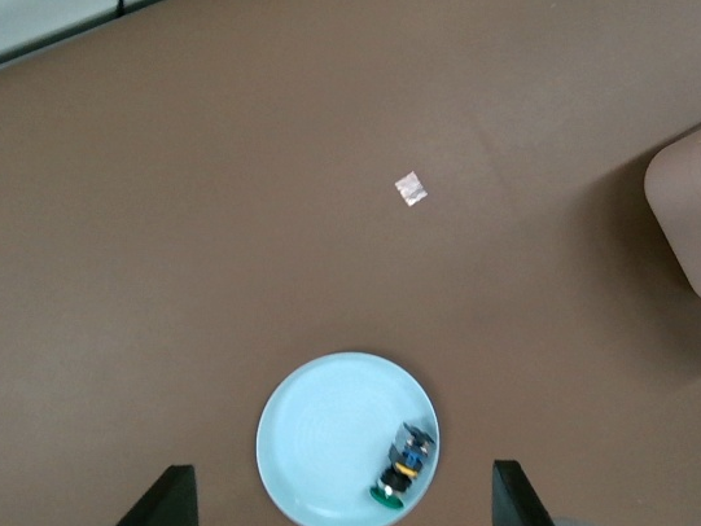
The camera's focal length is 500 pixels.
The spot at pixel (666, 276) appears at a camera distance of 55 cm.
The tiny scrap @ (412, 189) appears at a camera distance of 54 cm.
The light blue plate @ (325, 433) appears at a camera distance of 52 cm.
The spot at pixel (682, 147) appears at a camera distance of 47 cm.
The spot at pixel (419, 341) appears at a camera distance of 53 cm.
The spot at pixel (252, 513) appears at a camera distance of 51 cm.
